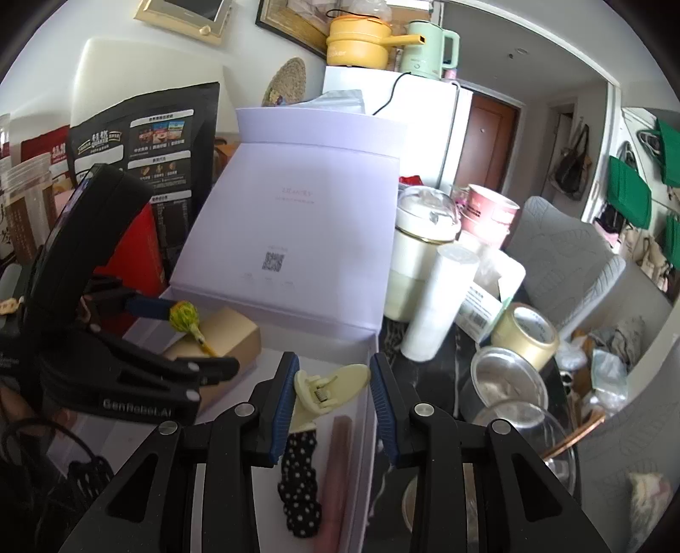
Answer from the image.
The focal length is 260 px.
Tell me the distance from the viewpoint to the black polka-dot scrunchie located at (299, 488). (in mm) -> Approximately 151 mm
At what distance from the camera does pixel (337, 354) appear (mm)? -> Approximately 253 mm
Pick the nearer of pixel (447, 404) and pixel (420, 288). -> Pixel (447, 404)
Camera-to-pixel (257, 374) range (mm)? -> Approximately 237 mm
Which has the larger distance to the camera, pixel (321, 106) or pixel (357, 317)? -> Pixel (321, 106)
